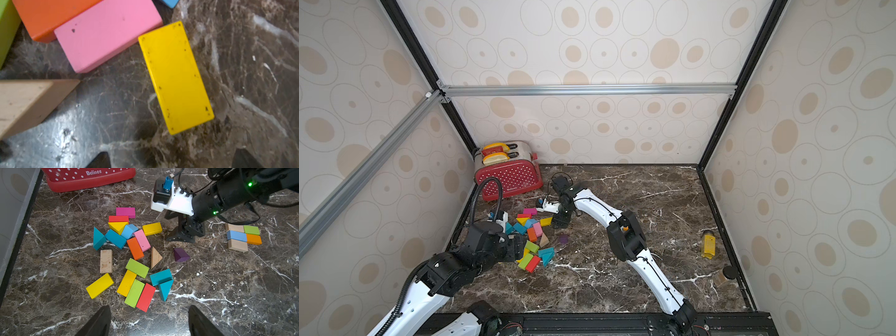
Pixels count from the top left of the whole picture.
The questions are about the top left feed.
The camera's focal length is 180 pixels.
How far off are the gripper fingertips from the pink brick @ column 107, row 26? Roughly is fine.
3in
